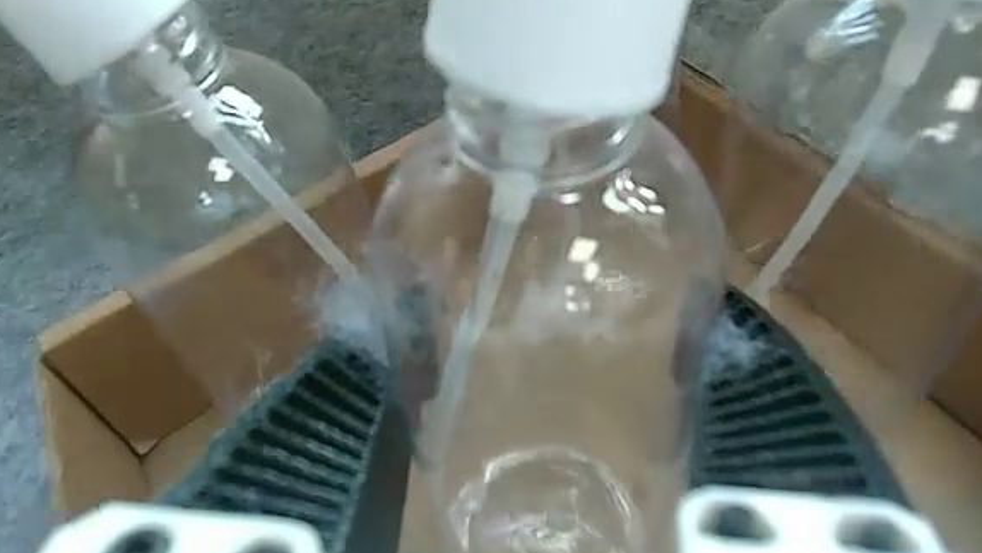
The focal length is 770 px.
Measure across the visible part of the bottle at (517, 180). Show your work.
Actual size: about 3.6 cm
Edge pixels: (391, 180), (704, 181)
Size in pixels = sqrt((704 - 391)^2 + (181 - 180)^2) = 313 px
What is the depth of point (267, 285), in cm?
11.7
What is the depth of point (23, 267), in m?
0.233
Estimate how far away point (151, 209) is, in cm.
10.7
